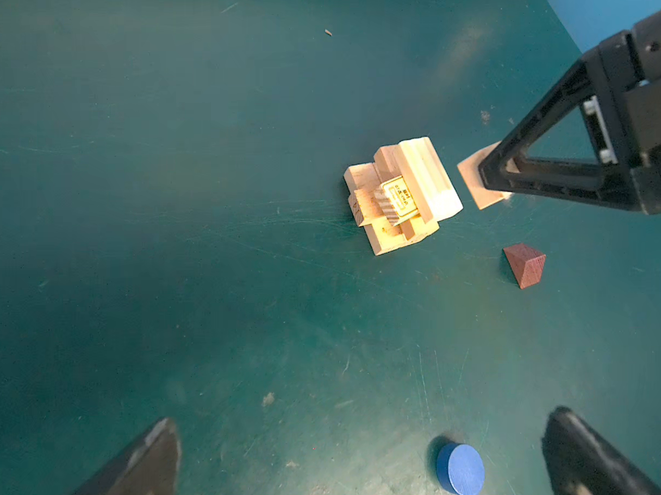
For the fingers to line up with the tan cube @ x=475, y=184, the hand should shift 7.1 centimetres right.
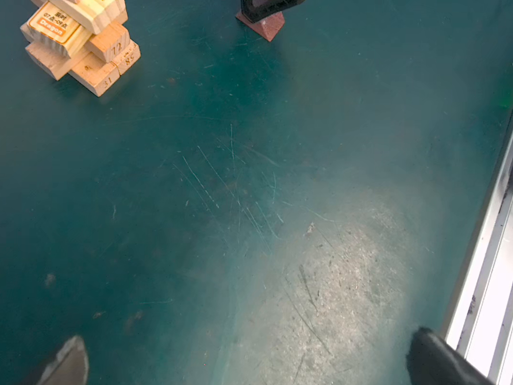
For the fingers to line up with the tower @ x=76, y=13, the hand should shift 10.2 centimetres left.
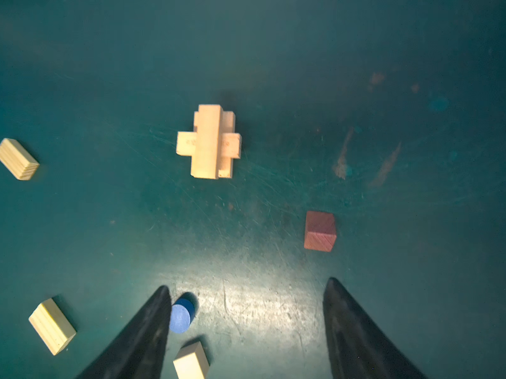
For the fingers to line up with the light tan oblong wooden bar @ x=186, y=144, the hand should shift 5.6 centimetres left.
